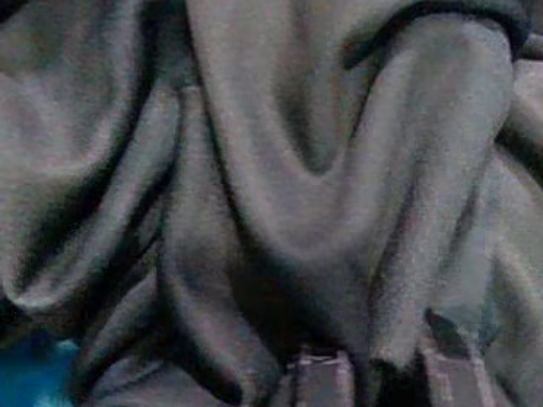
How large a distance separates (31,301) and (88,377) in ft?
0.055

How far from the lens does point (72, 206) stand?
0.095 metres

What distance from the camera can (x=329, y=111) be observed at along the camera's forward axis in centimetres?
9.4

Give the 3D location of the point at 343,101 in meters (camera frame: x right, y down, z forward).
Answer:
(0.011, -0.016, 0.096)

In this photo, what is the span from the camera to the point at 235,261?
91mm

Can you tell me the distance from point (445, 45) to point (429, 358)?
5.0 centimetres

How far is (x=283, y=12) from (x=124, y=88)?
0.028 metres

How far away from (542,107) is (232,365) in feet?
0.250

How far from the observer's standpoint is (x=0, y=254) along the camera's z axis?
0.093 metres

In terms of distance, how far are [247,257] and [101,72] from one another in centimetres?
3.8

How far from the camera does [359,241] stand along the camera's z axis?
83mm

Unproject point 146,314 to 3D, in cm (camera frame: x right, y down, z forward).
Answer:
(-2.0, 1.8, 9.7)

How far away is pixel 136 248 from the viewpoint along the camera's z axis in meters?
0.098

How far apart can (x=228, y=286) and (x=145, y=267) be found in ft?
0.052

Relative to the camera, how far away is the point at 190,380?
0.094 m

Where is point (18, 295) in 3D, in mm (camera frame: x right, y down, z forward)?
(-39, 15, 94)

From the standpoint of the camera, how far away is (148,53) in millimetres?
100

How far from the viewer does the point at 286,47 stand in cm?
9.6
